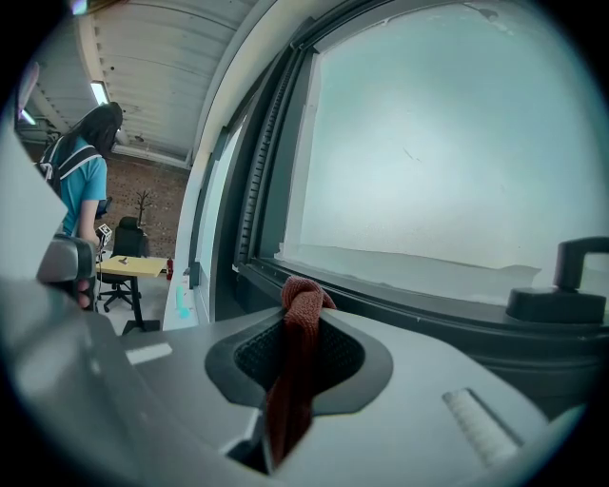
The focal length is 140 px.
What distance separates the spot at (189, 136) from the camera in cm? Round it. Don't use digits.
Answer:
Two hundred four centimetres
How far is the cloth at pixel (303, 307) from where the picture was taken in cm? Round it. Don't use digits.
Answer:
Seven centimetres
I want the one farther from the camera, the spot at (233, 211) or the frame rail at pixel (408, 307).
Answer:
The spot at (233, 211)
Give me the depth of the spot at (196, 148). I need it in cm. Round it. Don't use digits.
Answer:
Two hundred twenty-two centimetres
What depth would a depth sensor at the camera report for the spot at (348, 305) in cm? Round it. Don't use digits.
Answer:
Eleven centimetres
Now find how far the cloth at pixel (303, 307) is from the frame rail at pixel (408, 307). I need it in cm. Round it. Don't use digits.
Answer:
Eight centimetres
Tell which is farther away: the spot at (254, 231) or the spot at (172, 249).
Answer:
The spot at (172, 249)
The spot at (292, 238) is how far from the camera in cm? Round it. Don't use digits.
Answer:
Twenty-eight centimetres
